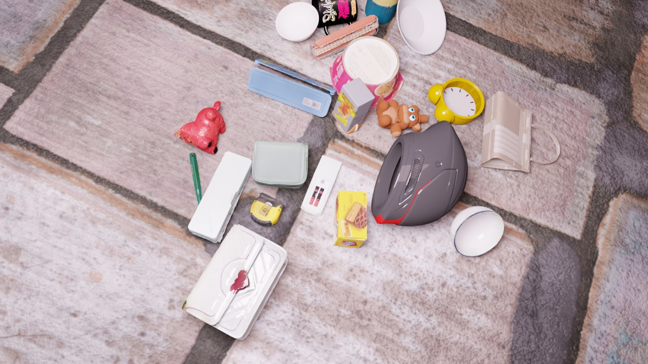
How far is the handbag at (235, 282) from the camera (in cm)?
93.2
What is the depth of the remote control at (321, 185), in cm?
105.3
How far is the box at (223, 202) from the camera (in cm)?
100.3
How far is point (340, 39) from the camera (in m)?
1.143
